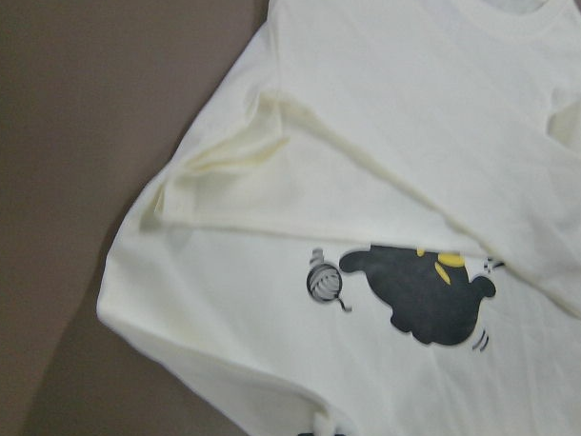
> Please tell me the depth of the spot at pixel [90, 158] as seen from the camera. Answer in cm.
28.0
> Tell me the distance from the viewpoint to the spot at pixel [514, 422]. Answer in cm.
37.8
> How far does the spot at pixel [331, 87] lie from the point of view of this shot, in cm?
33.6
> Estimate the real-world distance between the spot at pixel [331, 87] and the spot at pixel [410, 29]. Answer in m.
0.095
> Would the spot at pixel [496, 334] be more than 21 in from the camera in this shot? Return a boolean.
false
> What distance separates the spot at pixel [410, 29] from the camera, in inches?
14.5
